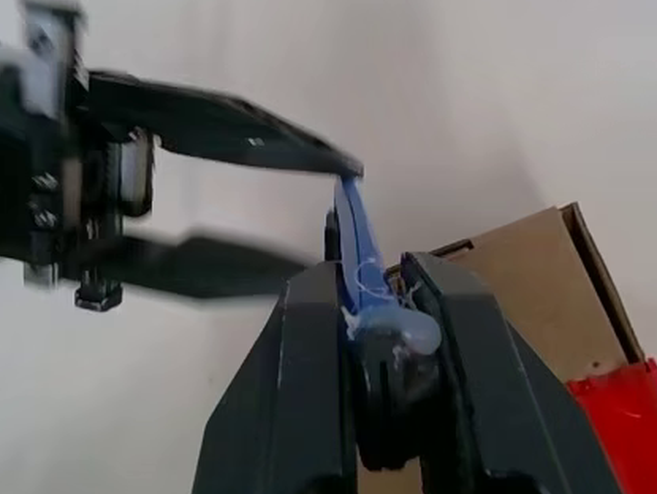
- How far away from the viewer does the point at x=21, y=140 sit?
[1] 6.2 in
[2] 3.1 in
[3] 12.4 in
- 1
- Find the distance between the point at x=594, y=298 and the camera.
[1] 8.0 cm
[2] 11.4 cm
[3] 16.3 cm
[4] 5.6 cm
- 3
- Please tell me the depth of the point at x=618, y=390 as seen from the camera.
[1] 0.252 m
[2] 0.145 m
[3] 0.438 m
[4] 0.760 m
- 2
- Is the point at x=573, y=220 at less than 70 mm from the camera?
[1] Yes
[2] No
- 2
